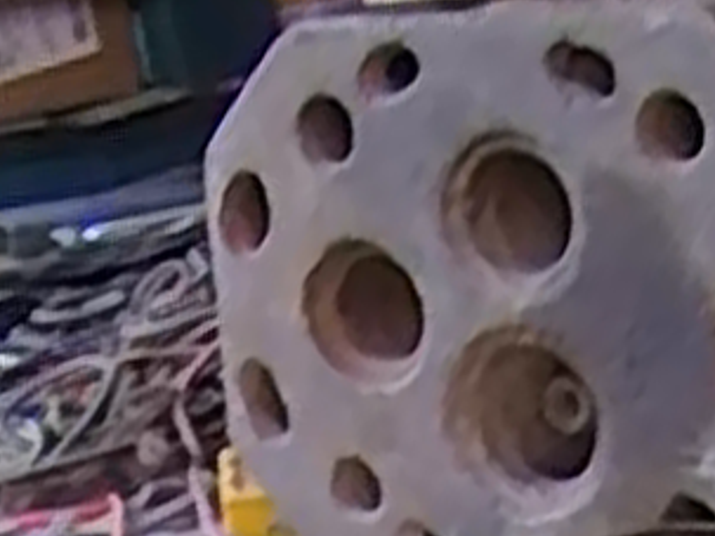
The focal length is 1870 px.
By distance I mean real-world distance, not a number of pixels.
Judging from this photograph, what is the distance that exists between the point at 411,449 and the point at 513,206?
0.234ft

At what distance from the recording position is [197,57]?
1.246 m

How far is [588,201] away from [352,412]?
0.319 feet

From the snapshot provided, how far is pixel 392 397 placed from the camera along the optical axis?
50.3cm

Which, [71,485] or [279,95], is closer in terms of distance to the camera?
[279,95]

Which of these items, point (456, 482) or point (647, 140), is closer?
point (647, 140)

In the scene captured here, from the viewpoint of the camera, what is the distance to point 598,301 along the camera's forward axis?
1.508 ft

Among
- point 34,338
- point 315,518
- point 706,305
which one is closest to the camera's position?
point 706,305

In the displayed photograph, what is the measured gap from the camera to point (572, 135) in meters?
0.455

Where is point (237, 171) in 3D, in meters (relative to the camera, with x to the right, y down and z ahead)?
(-0.033, -0.027, 0.528)

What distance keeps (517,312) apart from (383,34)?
0.268 feet

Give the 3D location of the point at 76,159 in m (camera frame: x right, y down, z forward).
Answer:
(-0.163, -0.063, 1.113)

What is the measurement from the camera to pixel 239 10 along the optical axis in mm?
1302

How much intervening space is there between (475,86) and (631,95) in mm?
44

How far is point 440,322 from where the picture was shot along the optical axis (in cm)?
49.1

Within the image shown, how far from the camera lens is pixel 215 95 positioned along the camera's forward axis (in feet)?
3.870

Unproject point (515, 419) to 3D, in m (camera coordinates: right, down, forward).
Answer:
(0.044, 0.042, 0.516)

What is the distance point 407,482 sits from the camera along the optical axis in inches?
19.96

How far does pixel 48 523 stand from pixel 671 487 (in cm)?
24.4

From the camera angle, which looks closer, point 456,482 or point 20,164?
point 456,482

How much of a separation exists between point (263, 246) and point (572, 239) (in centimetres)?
10.1

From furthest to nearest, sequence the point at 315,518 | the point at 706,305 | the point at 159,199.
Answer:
the point at 159,199
the point at 315,518
the point at 706,305

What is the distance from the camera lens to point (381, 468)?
0.511 m
